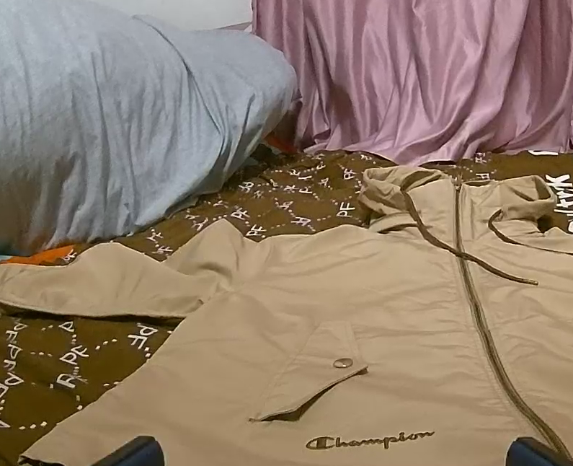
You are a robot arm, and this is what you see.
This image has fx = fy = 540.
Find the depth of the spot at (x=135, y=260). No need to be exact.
66 cm
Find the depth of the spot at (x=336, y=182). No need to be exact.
102 cm
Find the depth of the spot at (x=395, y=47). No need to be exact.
132 cm
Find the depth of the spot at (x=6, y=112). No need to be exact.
70 cm
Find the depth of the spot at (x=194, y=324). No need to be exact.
47 cm
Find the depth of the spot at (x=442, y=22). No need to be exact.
119 cm
